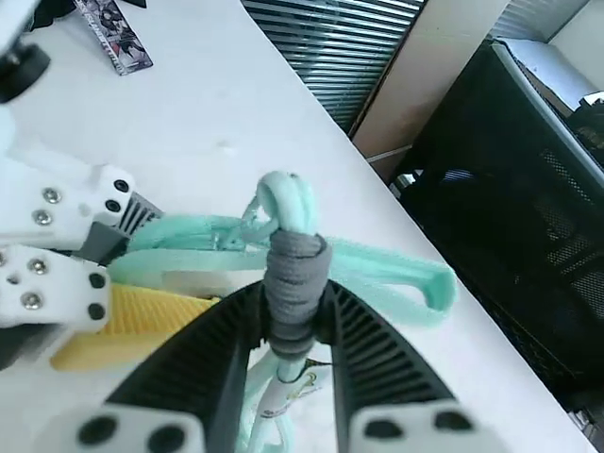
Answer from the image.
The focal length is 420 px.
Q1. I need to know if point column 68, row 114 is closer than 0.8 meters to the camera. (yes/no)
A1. yes

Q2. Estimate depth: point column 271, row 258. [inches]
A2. 4.8 inches

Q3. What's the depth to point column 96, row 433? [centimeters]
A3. 7.0 centimeters

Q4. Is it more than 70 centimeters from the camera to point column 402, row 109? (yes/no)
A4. yes

